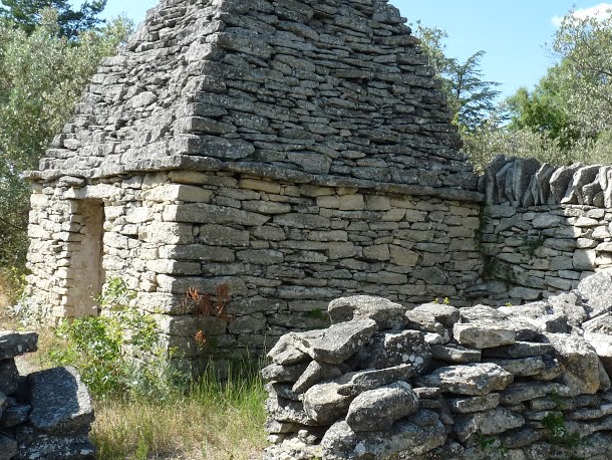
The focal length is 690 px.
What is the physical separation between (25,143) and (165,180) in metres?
8.10

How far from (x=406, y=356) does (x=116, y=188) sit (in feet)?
18.2

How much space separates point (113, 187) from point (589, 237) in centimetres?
547

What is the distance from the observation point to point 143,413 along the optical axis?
6.13 meters

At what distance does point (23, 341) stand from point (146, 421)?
9.86ft

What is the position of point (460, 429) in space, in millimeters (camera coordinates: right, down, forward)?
(742, 961, 3258)

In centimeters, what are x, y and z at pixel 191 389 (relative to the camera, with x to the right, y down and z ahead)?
(-109, 154, 681)

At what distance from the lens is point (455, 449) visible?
320 cm

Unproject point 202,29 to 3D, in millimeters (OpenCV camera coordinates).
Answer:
(-1155, -2261, 8013)

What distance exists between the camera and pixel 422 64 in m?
8.94

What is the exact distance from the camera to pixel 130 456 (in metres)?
5.42

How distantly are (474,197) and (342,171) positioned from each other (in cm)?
195

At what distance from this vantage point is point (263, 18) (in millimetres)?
8084

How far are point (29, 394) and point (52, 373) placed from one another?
14 cm

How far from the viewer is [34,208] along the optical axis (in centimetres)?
1008

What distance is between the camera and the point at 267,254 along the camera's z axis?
7427 millimetres

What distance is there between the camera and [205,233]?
7060 mm

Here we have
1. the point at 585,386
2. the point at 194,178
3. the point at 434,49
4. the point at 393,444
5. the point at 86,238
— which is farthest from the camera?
the point at 434,49

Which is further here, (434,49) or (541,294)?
(434,49)

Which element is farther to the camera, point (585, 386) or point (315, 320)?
point (315, 320)

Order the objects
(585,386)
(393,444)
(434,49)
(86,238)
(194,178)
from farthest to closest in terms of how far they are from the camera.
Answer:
1. (434,49)
2. (86,238)
3. (194,178)
4. (585,386)
5. (393,444)

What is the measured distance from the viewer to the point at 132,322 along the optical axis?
7.19 meters

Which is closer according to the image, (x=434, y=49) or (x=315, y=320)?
(x=315, y=320)
